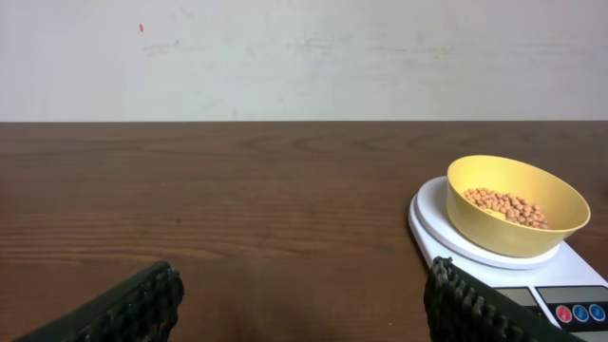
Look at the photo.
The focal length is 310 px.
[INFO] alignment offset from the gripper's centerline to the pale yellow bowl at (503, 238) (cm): 17 right, then 10 down
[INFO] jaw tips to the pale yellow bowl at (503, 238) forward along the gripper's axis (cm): 14
